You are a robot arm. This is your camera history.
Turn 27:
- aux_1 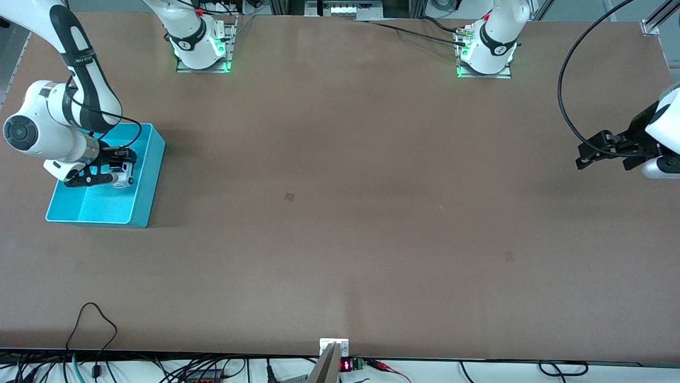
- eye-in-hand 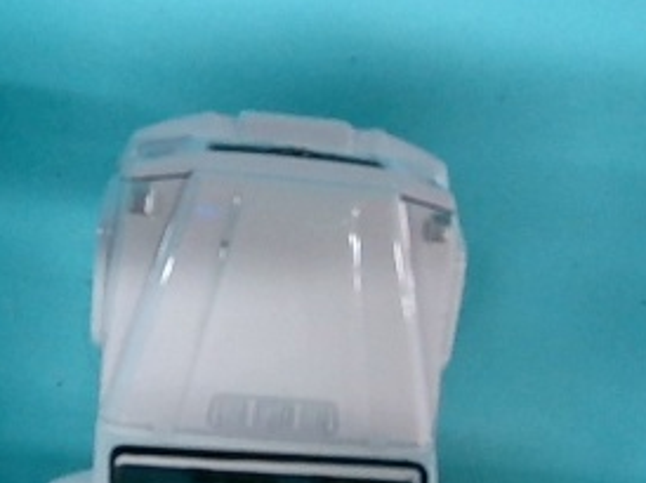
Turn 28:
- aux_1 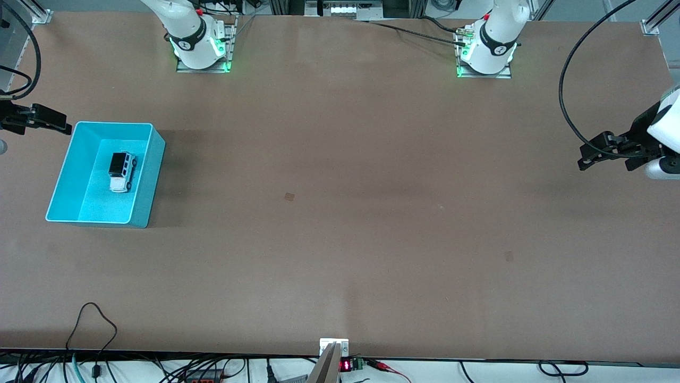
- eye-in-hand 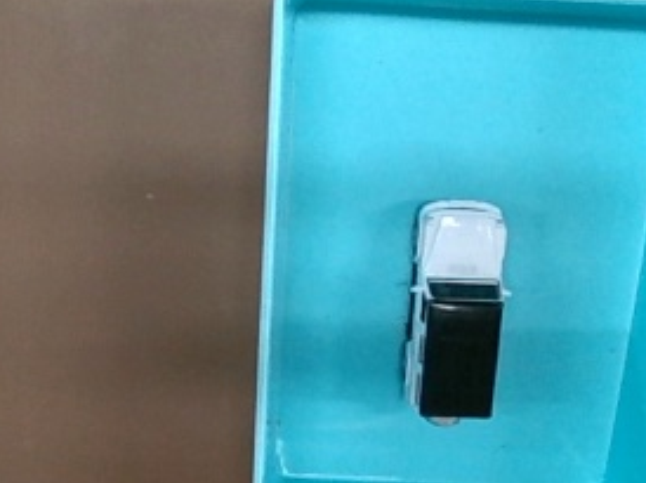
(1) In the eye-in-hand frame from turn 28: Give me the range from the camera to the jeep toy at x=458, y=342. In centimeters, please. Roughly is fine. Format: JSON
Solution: {"estimate_cm": 50}
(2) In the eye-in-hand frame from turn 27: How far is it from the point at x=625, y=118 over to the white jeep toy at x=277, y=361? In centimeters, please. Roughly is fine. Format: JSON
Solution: {"estimate_cm": 10}
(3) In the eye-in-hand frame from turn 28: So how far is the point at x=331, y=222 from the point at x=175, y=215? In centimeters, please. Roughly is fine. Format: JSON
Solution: {"estimate_cm": 9}
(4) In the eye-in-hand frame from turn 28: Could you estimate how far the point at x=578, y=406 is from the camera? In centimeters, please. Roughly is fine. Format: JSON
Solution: {"estimate_cm": 58}
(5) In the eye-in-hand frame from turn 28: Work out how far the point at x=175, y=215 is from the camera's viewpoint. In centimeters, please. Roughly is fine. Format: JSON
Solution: {"estimate_cm": 55}
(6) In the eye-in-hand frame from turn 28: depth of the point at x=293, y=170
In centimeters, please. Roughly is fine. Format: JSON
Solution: {"estimate_cm": 54}
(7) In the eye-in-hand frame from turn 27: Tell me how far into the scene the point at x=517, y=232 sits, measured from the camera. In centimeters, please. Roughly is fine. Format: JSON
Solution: {"estimate_cm": 19}
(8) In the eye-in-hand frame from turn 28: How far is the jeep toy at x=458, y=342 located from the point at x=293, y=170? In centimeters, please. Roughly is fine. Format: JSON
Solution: {"estimate_cm": 14}
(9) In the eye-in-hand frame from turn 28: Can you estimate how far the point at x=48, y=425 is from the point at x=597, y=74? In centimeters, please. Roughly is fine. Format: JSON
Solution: {"estimate_cm": 40}
